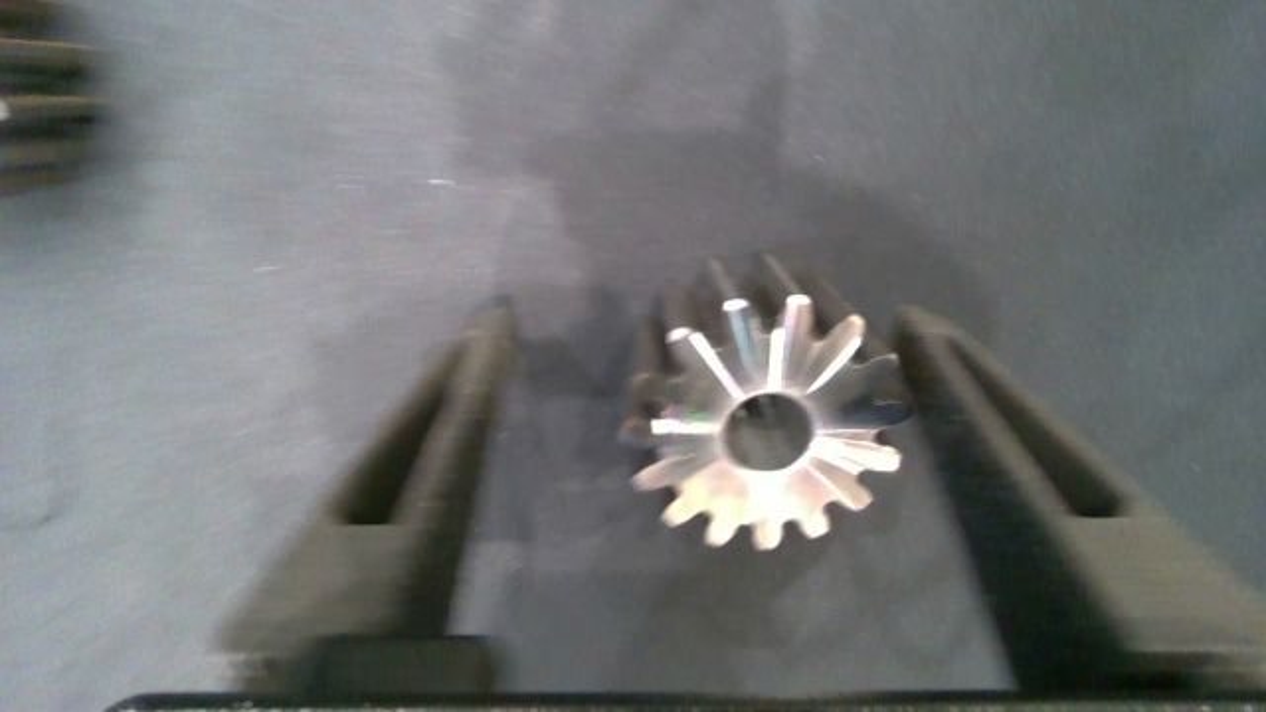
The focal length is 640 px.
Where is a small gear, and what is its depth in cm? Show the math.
Position in the image: (762, 432)
Endpoints: (666, 397), (898, 450)
Size in the image = sqrt((898 - 666)^2 + (450 - 397)^2) = 238 px
Physical size ≈ 4.2 cm
Distance from the camera = focal length * physical size / size in the image = 640 * 4.2 / 238 = 11.3 cm
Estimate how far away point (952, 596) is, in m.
0.169
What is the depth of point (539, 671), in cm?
17.3
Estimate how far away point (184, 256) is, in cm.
12.8
